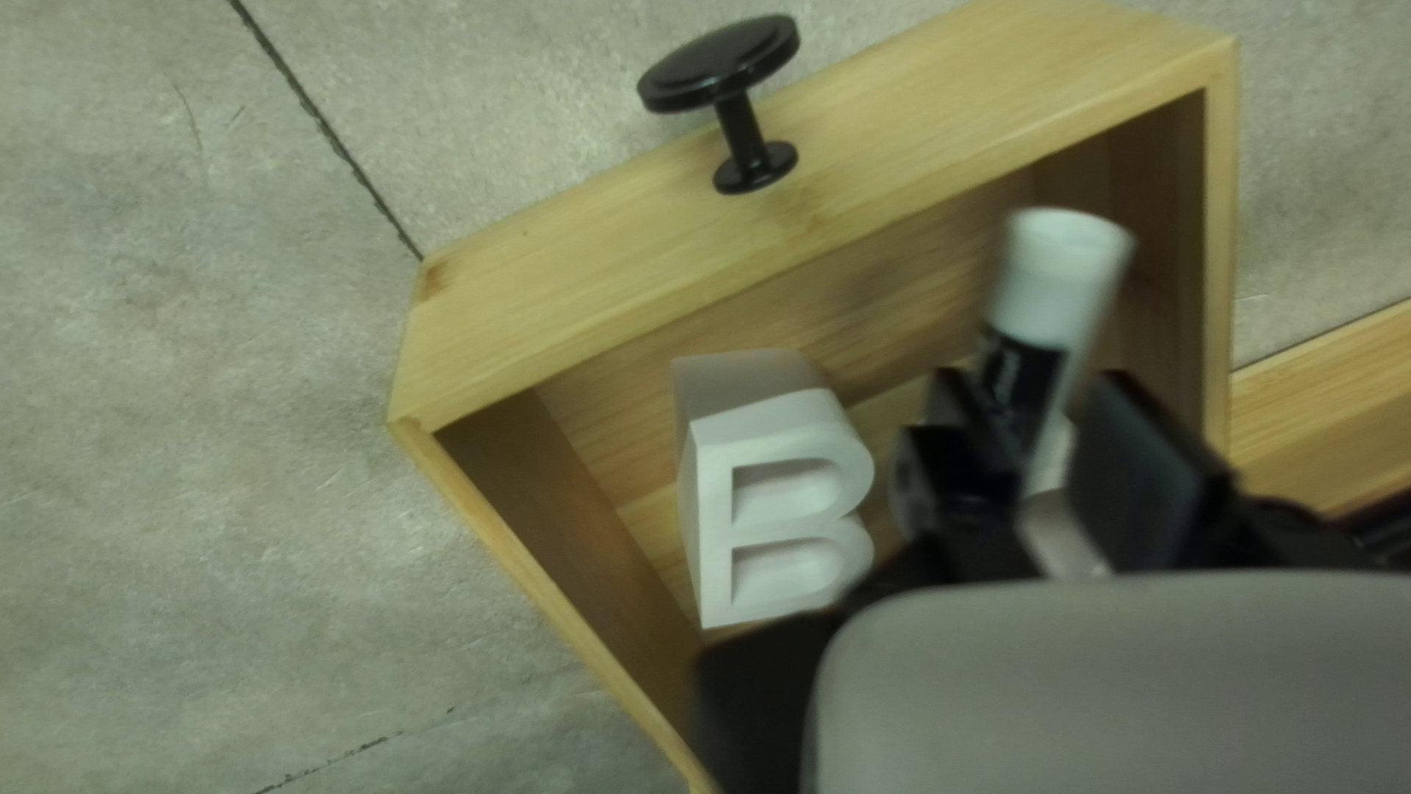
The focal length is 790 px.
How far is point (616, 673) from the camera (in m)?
0.183
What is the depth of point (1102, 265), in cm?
12.7
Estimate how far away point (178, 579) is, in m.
0.233
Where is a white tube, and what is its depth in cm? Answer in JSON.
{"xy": [1070, 249], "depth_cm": 12.6}
